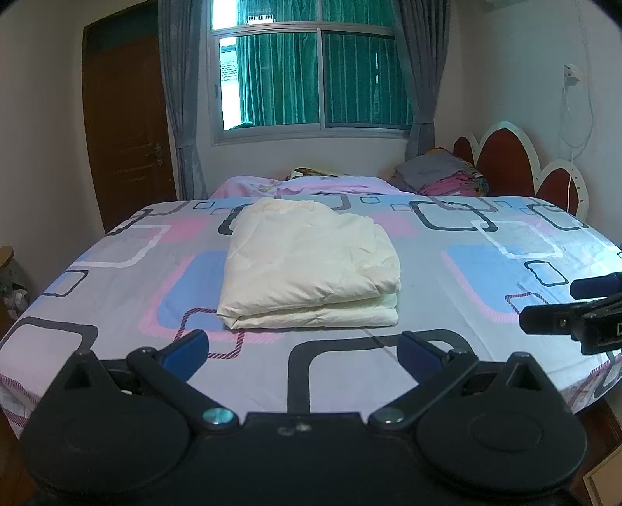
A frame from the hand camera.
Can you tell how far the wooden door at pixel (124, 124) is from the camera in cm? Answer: 184
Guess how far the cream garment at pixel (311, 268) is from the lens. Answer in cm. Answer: 31
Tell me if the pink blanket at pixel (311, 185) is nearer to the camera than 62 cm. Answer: Nope
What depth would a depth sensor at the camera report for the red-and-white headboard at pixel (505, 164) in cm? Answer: 153
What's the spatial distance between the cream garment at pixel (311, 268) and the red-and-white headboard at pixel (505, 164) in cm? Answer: 192
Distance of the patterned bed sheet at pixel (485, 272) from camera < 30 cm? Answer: Nope
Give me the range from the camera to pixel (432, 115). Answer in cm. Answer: 202
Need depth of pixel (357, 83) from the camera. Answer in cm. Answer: 199
